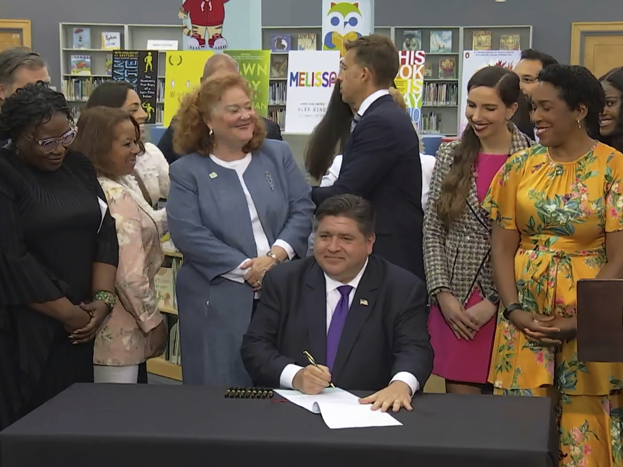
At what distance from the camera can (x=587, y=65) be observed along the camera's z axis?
12.7 meters

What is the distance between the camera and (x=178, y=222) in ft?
10.3

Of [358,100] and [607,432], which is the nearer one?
[607,432]

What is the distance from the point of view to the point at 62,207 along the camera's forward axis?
287cm

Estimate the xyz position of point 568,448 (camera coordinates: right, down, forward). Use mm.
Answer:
(803, 672, 2718)

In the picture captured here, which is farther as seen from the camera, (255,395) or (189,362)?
(189,362)

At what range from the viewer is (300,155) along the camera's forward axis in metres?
5.49

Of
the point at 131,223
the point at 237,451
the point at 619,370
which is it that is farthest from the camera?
the point at 131,223

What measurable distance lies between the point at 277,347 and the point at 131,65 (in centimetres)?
566

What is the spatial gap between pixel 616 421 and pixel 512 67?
6.00 metres

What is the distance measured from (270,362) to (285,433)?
53 cm

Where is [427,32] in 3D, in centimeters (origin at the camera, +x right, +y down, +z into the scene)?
(169, -293, 1272)

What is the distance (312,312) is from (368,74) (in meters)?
1.09

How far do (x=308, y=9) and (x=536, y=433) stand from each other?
1153 centimetres

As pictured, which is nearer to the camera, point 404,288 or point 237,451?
point 237,451

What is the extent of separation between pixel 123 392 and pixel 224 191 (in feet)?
3.18

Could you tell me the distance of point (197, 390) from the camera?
2410mm

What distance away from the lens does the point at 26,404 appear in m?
2.88

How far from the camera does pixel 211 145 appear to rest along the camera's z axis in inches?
127

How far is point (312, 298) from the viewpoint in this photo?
8.84ft

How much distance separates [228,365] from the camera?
10.2ft

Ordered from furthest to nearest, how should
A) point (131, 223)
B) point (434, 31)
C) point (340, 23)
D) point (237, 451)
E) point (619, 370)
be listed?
1. point (434, 31)
2. point (340, 23)
3. point (131, 223)
4. point (619, 370)
5. point (237, 451)

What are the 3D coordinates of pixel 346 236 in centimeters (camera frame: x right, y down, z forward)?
(11, 1, 270)
